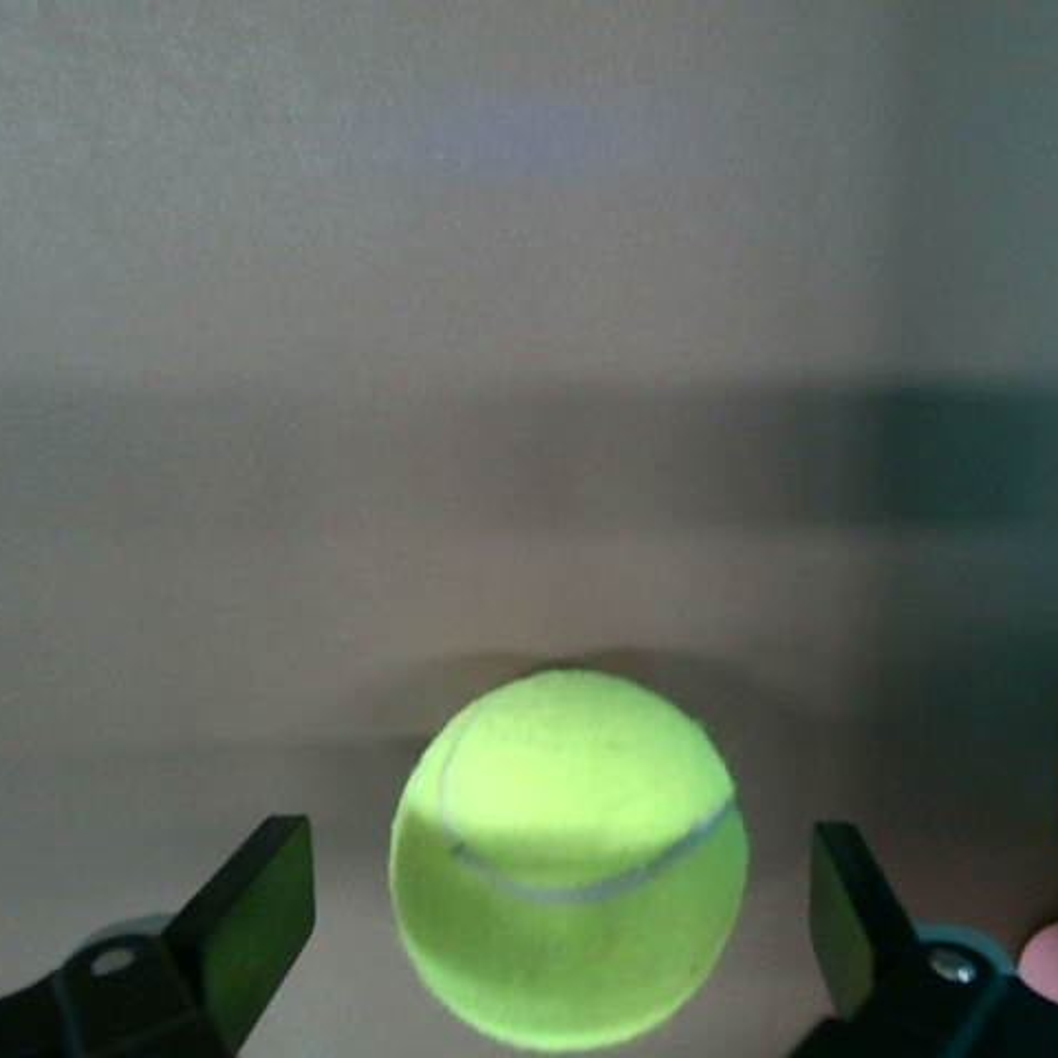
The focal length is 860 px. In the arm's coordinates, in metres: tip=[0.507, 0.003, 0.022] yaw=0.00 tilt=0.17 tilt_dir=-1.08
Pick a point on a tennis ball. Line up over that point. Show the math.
Tennis ball: pixel (567, 843)
Going straight down, the gripper lands at: (568, 842)
Gap right in the picture ≈ 0.000 m
Gap up in the picture ≈ 0.007 m
Picture right, in the arm's axes = (cos(yaw), sin(yaw)) = (cos(0.00), sin(0.00)) = (1.000, 0.000)
Picture up, in the arm's axes = (-sin(yaw), cos(yaw)) = (0.000, 1.000)
Move = gap right × picture right + gap up × picture up = 0.000 × (1.000, 0.000) + 0.007 × (0.000, 1.000) = (0.000, 0.007) m
Target = tip + move = (0.507, 0.003) + (0.000, 0.007) = (0.507, 0.010) m
Length of the move = √(0.000² + 0.007²) = 0.007 m
Lined up to begin with (within 0.02 m)? 0.007 < 0.02, so yes
